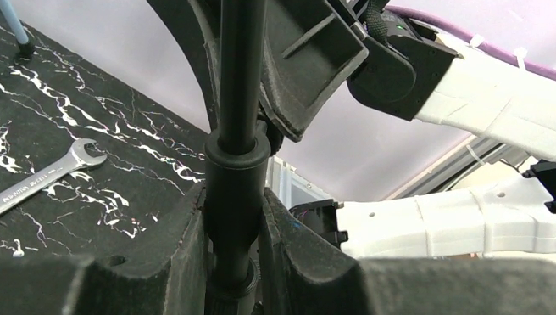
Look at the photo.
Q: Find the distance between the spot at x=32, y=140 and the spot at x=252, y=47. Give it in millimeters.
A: Roughly 413 millimeters.
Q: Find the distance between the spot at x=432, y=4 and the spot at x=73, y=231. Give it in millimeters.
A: Roughly 562 millimeters.
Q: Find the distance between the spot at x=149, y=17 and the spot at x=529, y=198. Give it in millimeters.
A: Roughly 528 millimeters.
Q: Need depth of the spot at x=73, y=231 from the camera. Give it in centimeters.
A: Roughly 36.3 centimeters.
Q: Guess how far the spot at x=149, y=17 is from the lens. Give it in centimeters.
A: Roughly 54.1 centimeters.
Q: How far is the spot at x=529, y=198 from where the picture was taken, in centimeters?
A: Roughly 35.8 centimeters.
